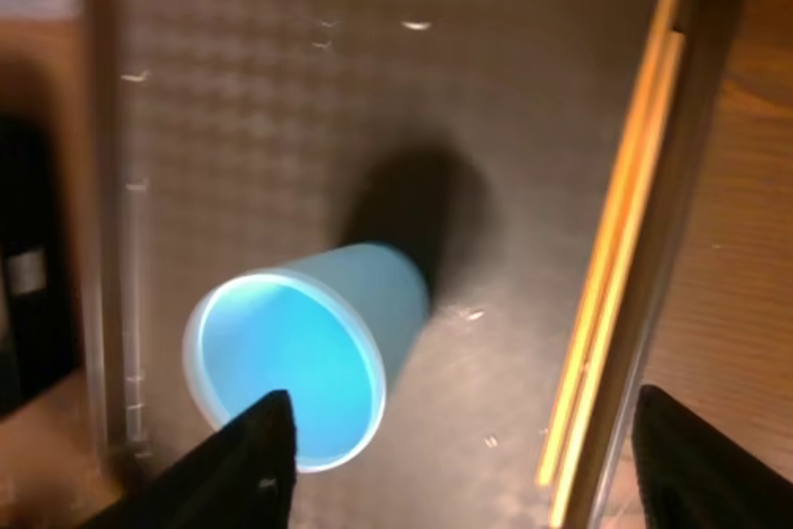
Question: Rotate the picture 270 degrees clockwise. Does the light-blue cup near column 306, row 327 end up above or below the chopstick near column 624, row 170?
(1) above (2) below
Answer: (2) below

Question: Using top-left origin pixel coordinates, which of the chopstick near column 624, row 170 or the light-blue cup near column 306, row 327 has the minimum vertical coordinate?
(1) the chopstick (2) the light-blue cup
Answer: (1) the chopstick

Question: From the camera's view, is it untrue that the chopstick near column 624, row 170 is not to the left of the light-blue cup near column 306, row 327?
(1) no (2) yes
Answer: (1) no

